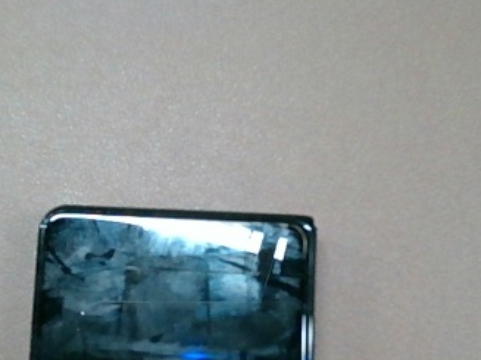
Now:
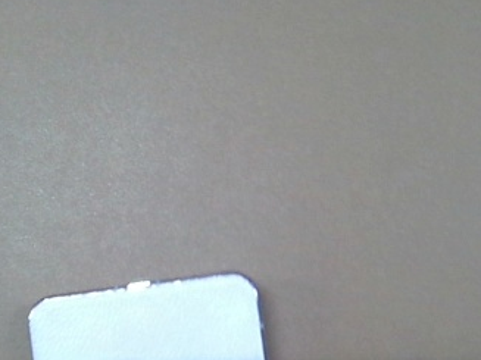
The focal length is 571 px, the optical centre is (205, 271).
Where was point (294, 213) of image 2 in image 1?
[400, 267]
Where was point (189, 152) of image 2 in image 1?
[299, 154]
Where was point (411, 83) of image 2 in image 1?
out of view
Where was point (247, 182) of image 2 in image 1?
[356, 212]
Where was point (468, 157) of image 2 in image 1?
out of view
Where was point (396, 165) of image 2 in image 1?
out of view
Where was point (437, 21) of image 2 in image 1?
out of view
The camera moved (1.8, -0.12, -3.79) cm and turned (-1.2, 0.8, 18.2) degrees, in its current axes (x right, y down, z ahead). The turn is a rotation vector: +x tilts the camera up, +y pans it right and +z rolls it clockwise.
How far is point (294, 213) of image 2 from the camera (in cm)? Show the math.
Match in image 1: (400, 267)
Lens distortion: small
Corrected for the turn = (400, 267) rotated by (1.2, -0.8, -18.2) degrees = (379, 196)
Disparity in x = 379 - 294 = 85 px
Pixels from centre = 379 - 205 = 174 px
Depth = (focal length · move right - pixels from centre · move ahead) / disparity = (571 · 1.8 - 174 · (-3.79)) / 85 = (1027.8 - (-659.46)) / 85 = 1687.26 / 85 = 19.9 cm
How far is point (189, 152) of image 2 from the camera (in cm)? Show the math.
Match in image 1: (299, 154)
Lens distortion: small
Corrected for the turn = (299, 154) rotated by (1.2, -0.8, -18.2) degrees = (248, 120)
Disparity in x = 248 - 189 = 59 px
Pixels from centre = 248 - 205 = 43 px
Depth = (focal length · move right - pixels from centre · move ahead) / disparity = (571 · 1.8 - 43 · (-3.79)) / 59 = (1027.8 - (-162.97)) / 59 = 1190.77 / 59 = 20.2 cm
